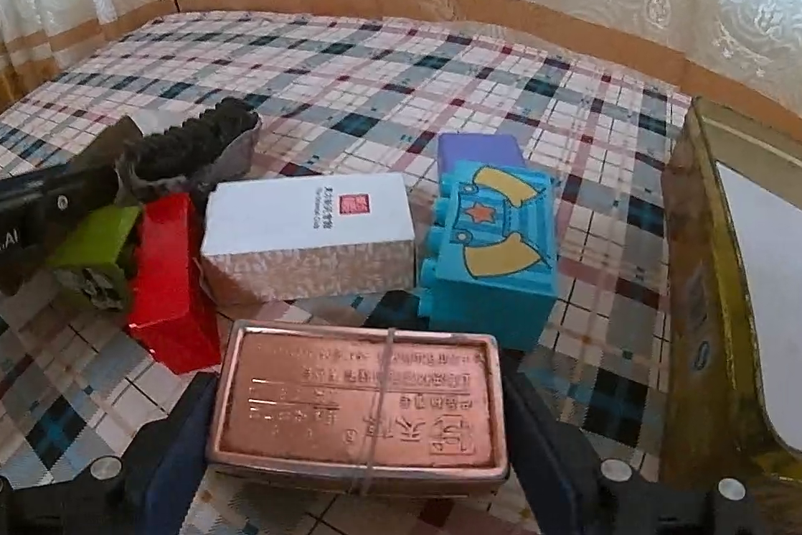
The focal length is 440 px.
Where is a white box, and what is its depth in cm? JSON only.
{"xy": [310, 233], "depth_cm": 15.3}
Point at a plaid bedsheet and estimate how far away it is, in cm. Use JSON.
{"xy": [353, 83], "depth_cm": 28.6}
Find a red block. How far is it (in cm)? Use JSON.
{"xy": [171, 284], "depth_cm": 13.5}
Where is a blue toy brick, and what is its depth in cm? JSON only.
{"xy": [489, 255], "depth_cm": 13.3}
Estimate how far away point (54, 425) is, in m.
0.129
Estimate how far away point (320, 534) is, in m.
0.106
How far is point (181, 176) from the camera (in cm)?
17.0
